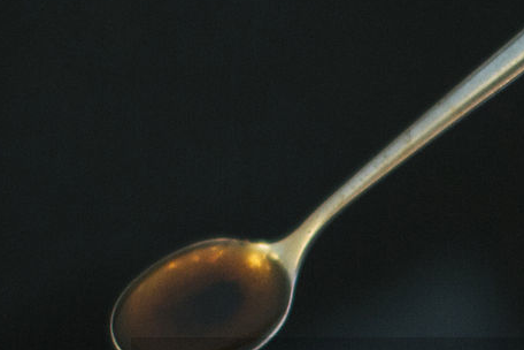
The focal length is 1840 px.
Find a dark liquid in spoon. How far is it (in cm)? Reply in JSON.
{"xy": [202, 307], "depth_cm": 41.6}
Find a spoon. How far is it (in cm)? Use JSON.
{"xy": [261, 273], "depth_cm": 41.6}
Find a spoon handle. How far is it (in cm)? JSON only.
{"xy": [508, 63], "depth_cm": 38.9}
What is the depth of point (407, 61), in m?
0.498
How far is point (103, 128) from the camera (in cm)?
48.7
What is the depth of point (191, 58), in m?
0.498
